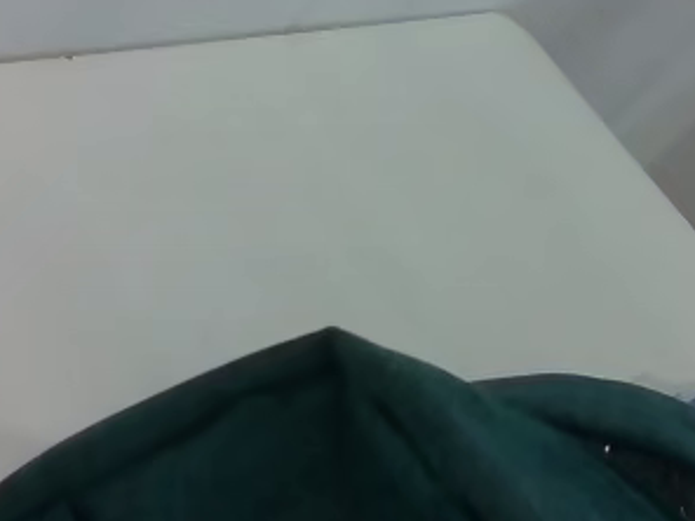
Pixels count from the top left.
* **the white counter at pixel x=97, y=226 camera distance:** 498 millimeters
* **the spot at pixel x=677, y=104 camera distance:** 1399 millimeters
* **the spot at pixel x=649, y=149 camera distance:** 1515 millimeters
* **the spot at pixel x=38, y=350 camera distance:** 445 millimeters
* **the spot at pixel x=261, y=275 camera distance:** 541 millimeters
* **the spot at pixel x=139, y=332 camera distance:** 479 millimeters
